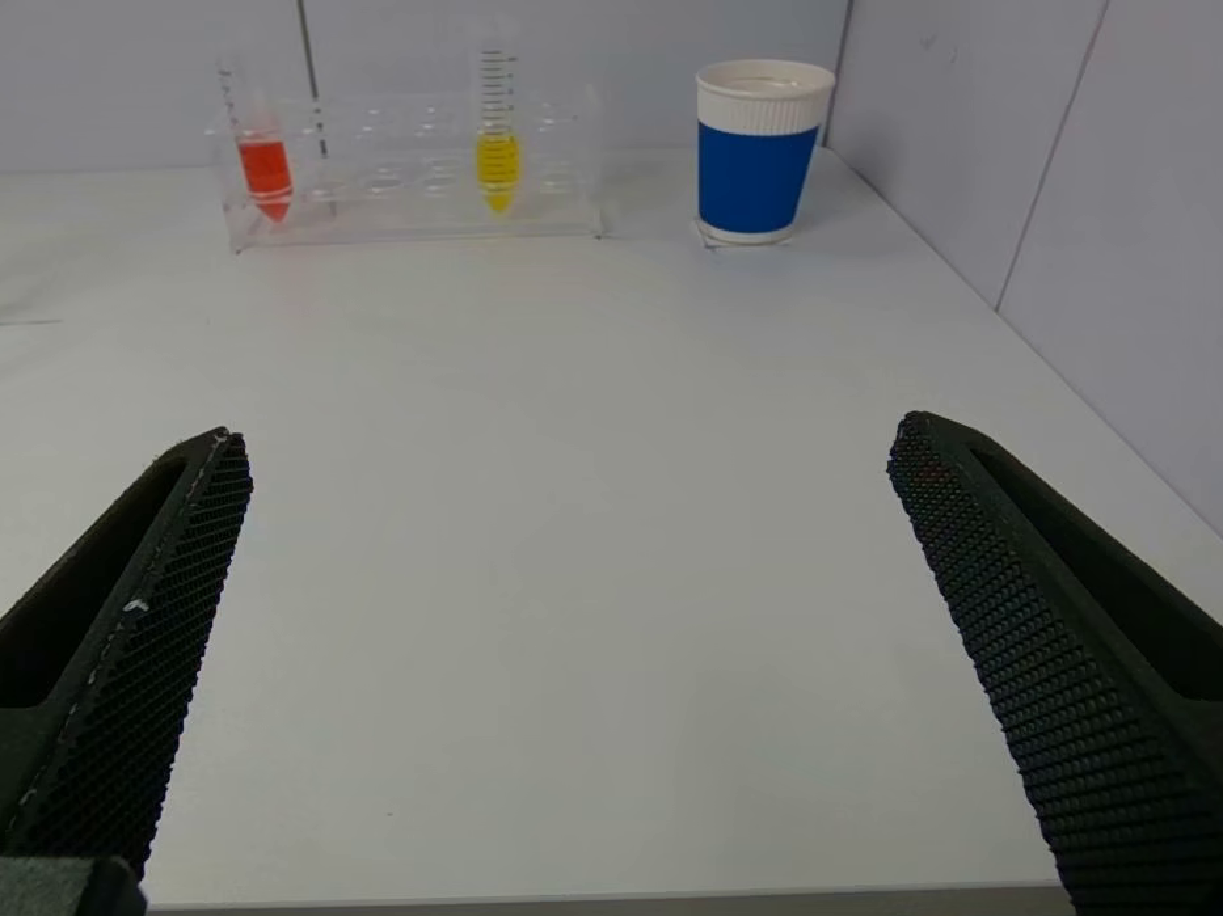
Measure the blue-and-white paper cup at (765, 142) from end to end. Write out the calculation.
Real span ≈ 10.8 cm
Opposite edges: (765, 59), (765, 243)
Apparent span = 243 - 59 = 184 px
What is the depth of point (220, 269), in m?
0.520
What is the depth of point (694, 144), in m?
0.673
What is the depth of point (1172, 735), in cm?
7.1
